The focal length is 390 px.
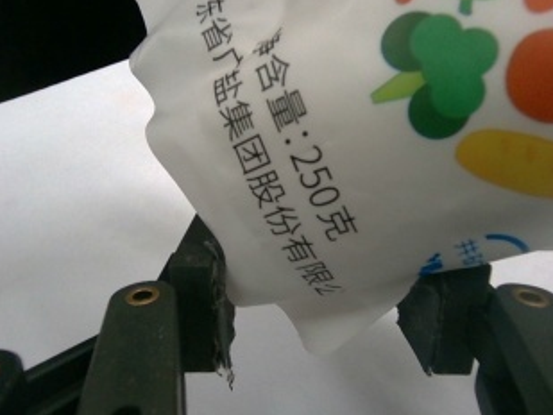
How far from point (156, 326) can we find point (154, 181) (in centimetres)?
18.3

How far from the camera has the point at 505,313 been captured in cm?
6.6

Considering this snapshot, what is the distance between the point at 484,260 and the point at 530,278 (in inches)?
4.86

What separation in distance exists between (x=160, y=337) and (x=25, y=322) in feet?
0.443

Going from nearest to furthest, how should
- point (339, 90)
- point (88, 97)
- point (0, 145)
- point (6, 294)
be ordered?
1. point (339, 90)
2. point (6, 294)
3. point (0, 145)
4. point (88, 97)

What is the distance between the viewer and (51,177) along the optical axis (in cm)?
24.2

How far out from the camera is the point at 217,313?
3.12 inches

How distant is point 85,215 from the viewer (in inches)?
8.37

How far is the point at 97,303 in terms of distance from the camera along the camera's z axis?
0.550 feet

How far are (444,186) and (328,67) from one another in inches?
1.05

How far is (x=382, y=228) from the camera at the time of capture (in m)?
0.069

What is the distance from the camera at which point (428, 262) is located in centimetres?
7.4

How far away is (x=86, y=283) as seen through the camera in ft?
0.577

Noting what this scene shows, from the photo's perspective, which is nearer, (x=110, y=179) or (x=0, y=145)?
(x=110, y=179)

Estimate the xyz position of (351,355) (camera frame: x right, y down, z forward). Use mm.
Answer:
(28, 56, 145)

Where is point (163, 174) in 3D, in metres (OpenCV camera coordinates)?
(-0.070, -0.020, 0.241)

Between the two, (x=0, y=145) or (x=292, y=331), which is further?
(x=0, y=145)
